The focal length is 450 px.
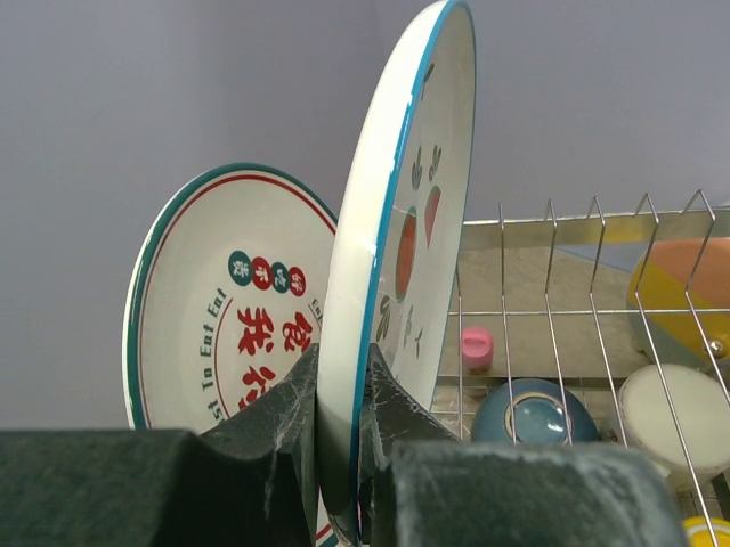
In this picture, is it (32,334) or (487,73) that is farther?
(487,73)

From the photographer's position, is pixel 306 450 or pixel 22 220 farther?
pixel 22 220

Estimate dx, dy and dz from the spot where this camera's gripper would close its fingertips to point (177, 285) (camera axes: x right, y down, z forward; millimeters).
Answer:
(-72, -22, 34)

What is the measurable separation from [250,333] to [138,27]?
0.351 metres

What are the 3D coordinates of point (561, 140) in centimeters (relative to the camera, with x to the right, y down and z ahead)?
(26.3, -18.9, 60.8)

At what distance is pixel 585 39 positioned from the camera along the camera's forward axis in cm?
50.3

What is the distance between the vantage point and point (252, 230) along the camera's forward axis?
0.784 feet

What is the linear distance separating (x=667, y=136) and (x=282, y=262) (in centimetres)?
51.0

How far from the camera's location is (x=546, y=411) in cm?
47.1

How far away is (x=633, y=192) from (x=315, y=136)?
1.466 ft

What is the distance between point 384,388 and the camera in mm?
101

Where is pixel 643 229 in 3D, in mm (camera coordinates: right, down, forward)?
(179, -31, 288)

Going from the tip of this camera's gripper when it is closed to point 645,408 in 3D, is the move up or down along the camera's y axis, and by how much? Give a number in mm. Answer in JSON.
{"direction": "down", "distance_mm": 99}

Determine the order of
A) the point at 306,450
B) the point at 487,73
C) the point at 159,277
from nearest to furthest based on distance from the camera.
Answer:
1. the point at 306,450
2. the point at 159,277
3. the point at 487,73

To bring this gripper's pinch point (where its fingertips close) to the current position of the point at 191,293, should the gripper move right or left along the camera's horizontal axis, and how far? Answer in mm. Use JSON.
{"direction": "left", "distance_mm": 71}

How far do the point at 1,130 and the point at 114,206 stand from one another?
108 mm

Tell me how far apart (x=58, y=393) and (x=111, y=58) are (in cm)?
33.9

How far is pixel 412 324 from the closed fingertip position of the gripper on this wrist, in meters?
0.082

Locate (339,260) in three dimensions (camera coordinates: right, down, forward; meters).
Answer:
(-0.007, -0.004, 0.095)

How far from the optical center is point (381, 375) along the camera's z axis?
0.110 m

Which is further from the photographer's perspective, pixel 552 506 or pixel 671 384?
pixel 671 384

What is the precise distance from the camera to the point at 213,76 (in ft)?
1.577

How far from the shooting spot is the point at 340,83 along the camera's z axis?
2.104 feet

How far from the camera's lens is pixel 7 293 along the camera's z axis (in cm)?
39.3

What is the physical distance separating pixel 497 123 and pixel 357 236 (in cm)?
62.4

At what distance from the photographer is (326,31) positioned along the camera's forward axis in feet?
1.921

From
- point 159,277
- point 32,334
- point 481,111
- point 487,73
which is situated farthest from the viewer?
point 481,111
